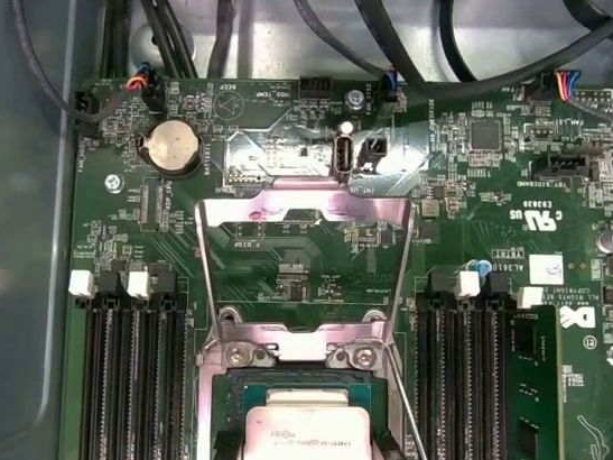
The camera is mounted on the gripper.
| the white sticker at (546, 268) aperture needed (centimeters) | 1.3 |
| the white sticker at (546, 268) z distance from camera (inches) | 6.7 |
